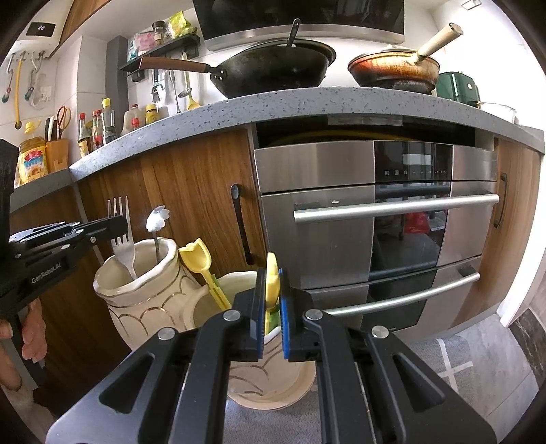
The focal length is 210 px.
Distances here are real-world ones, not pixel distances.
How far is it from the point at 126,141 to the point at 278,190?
0.295 m

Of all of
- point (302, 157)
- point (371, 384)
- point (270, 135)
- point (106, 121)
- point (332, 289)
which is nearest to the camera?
point (371, 384)

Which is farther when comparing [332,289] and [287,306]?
[332,289]

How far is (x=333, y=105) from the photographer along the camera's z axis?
257 millimetres

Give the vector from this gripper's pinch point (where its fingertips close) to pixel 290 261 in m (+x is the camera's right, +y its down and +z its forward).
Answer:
(0.037, 0.034, 0.268)

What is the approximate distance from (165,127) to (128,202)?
0.192 m

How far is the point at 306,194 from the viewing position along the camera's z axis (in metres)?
0.344

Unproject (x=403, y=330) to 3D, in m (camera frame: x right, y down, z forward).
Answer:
(0.387, 0.310, 0.461)

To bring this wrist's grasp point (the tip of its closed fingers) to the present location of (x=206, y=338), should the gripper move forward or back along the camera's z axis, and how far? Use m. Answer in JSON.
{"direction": "back", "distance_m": 0.066}

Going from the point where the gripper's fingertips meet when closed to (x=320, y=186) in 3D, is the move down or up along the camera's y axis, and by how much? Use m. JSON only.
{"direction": "up", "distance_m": 0.098}

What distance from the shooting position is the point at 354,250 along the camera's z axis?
37.9cm

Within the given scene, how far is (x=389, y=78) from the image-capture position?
40.8cm

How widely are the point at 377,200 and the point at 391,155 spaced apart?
85mm

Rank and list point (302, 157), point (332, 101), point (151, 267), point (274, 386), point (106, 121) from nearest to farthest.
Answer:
point (274, 386) < point (151, 267) < point (332, 101) < point (302, 157) < point (106, 121)

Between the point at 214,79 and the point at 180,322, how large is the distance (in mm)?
587

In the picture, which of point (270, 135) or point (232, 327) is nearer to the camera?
point (232, 327)

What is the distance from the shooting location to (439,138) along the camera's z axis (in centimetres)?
30.4

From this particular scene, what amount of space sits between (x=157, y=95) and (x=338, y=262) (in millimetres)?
978

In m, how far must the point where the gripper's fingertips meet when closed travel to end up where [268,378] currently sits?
0.070

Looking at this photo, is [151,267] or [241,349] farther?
[151,267]

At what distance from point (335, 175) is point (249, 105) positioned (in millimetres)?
175

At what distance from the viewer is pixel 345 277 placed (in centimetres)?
40.4

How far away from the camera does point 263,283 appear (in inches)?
4.12

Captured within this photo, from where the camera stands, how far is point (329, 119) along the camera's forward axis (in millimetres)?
388

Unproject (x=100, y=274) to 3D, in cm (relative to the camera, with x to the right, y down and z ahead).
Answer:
(-14.4, 4.3, 13.2)

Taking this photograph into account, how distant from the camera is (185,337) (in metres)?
0.069

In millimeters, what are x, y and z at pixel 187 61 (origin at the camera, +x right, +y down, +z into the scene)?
(-197, -388, 362)
